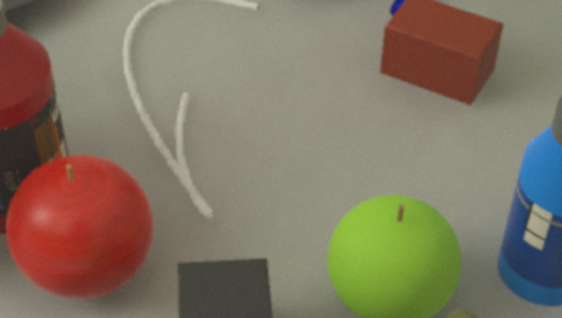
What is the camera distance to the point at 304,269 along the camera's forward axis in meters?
0.555

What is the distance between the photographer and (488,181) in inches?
23.62

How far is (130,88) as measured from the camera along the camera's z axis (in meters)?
0.645

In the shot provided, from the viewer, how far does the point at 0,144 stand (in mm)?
521

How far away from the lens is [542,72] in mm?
665

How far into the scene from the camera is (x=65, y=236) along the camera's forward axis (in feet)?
1.618
